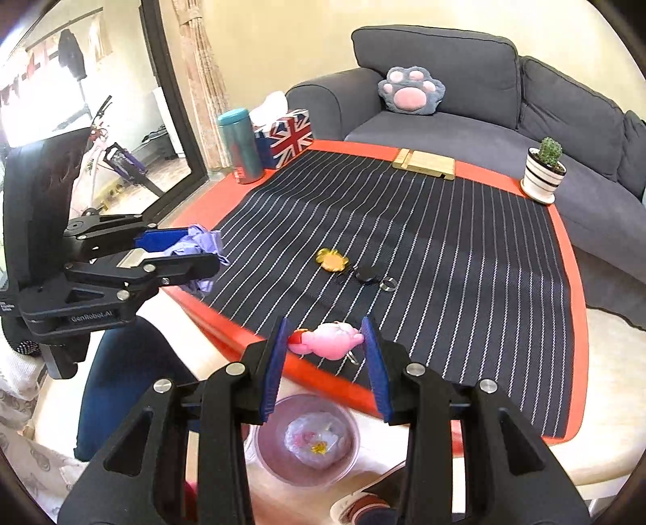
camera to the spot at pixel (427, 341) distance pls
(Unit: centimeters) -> It's about 23.0 cm away.
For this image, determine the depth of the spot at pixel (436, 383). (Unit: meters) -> 0.068 m from the camera.
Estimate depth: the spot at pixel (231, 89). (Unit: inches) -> About 44.6 in.
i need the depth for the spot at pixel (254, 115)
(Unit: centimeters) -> 49.6 cm.
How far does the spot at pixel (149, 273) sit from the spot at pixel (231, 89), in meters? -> Roughly 1.504 m in a straight line.
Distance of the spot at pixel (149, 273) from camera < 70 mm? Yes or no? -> No
